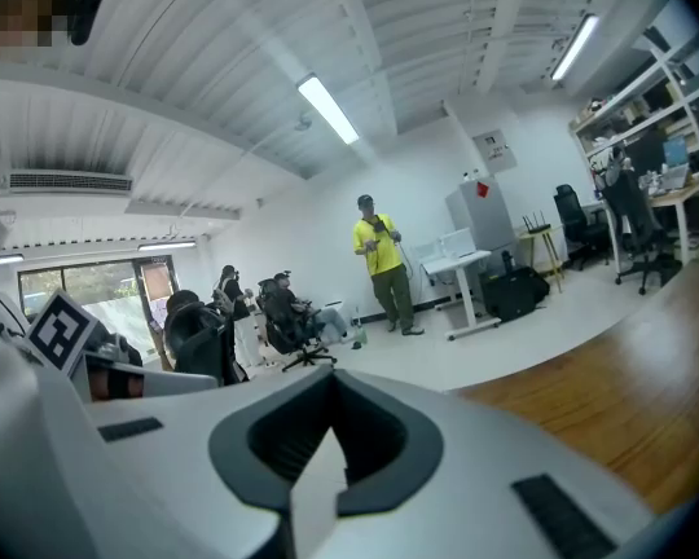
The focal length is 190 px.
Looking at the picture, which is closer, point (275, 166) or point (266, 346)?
point (275, 166)

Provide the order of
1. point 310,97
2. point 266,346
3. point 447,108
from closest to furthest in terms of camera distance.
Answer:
point 310,97 → point 447,108 → point 266,346

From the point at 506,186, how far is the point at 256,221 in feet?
14.212

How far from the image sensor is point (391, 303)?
8.253ft

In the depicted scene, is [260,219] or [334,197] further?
[260,219]

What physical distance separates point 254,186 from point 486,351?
3995 mm

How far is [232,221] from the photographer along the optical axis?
375.6 cm

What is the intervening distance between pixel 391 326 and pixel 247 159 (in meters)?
3.121

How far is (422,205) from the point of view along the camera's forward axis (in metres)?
2.632

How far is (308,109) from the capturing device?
5.820 ft

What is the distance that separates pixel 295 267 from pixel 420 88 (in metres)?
3.418

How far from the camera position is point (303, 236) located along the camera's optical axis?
3329mm

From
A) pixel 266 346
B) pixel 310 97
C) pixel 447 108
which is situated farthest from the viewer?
pixel 266 346

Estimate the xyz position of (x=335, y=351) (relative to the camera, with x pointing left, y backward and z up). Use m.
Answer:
(0.175, -2.584, -0.977)

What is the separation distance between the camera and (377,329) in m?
2.864

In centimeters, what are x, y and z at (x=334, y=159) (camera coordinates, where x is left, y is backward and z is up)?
(22.5, -293.4, 201.9)

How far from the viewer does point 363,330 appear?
260.7 centimetres

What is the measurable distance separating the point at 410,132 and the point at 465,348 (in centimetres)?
300.9

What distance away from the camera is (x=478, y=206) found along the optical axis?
6.391ft

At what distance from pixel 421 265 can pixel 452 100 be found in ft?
8.512

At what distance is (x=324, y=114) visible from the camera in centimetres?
147.2

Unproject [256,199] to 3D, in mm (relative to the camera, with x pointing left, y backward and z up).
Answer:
(1893, -3537, 1628)

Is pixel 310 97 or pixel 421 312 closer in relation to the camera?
pixel 310 97
